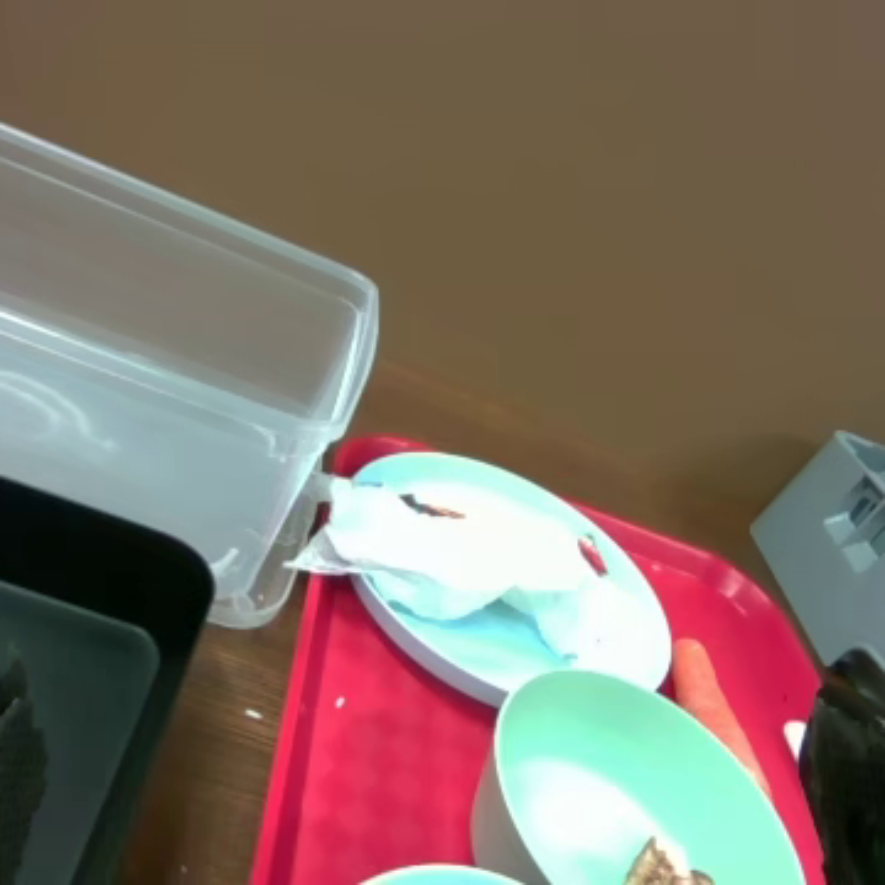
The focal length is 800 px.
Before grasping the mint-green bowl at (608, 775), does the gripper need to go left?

no

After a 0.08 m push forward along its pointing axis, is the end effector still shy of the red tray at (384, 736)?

yes

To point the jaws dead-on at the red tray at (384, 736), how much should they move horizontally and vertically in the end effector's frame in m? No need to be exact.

Jog 0.01 m left and 0.17 m down.

